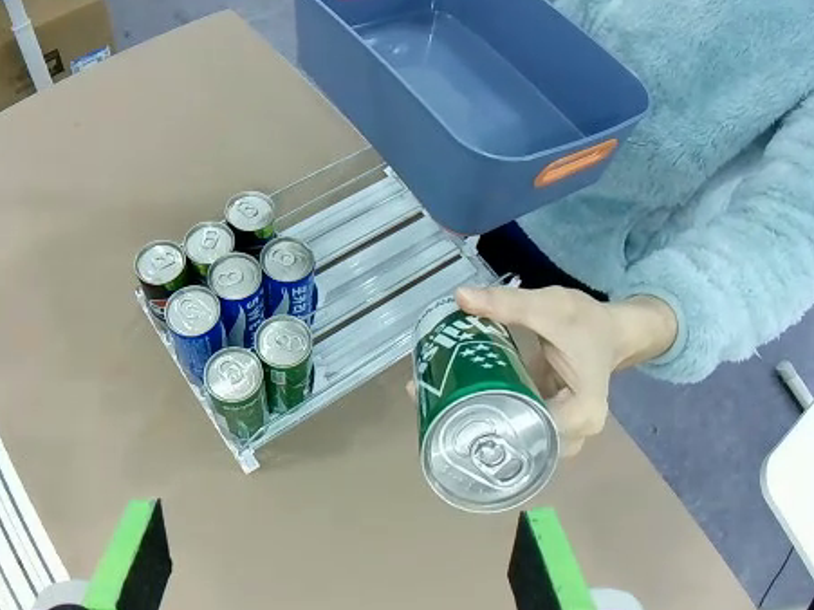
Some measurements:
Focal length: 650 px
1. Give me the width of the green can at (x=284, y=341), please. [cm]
4.3 cm
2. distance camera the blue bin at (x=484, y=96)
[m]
0.548 m
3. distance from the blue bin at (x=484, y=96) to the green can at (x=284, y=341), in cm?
28.7 cm
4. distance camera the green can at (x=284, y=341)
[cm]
57.3 cm
